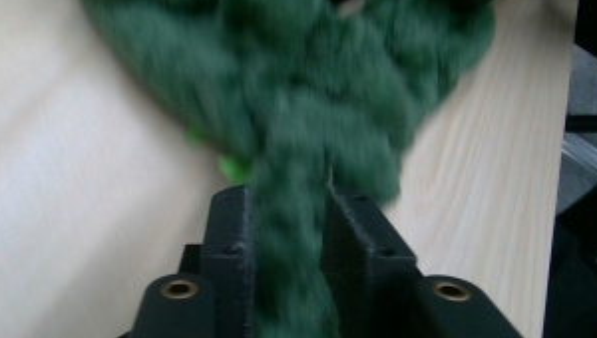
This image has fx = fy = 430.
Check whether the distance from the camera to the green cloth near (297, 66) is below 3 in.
no
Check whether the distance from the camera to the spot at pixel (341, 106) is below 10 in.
yes
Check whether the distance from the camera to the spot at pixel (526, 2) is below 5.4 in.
no
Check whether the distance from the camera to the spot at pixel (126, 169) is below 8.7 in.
yes
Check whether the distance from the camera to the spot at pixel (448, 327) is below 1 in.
no
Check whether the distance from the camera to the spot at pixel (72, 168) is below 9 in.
yes
